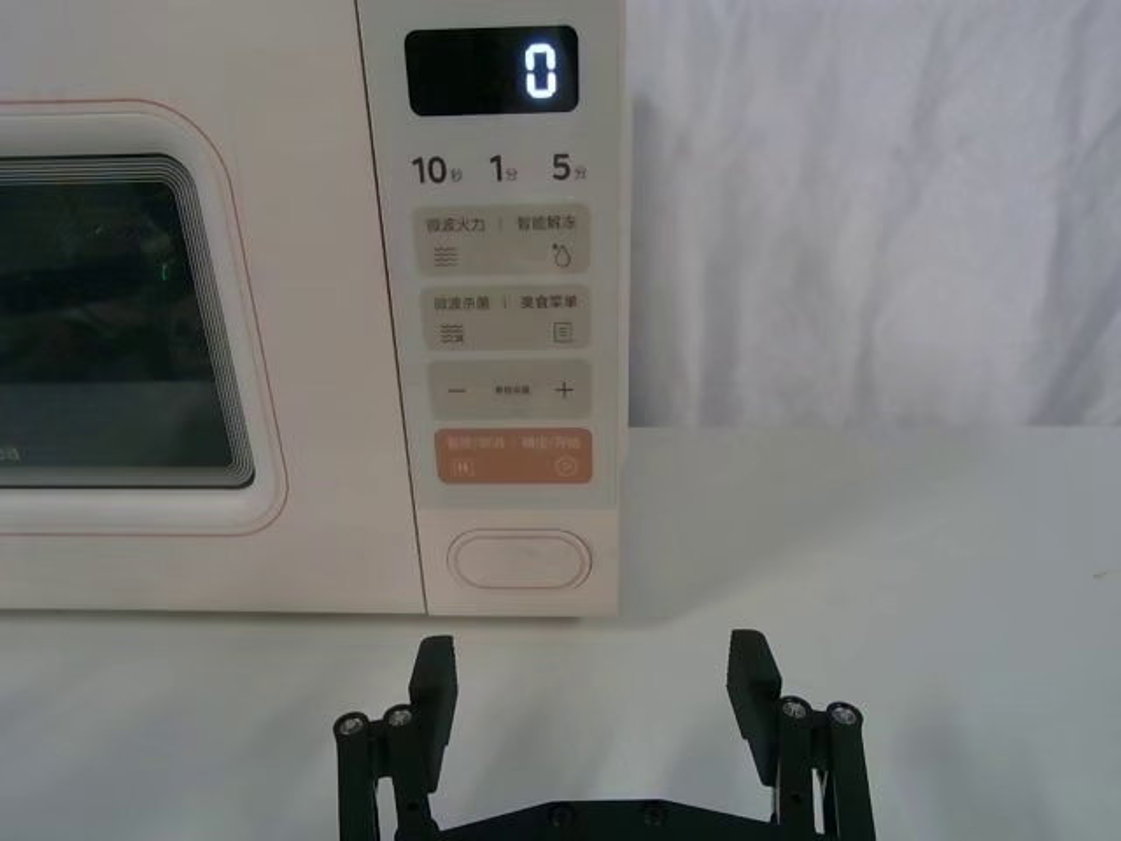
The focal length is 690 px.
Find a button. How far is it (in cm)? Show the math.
Position in the image: (519, 563)
Edges: (447, 559), (591, 559)
Apparent size = 591 - 447 = 144 px
Actual size ≈ 5.8 cm
Depth = focal length · actual size / apparent size = 690 · 5.8 / 144 = 27.8 cm
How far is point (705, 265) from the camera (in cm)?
54.2
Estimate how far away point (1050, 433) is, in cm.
48.4
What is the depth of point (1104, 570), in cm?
33.6
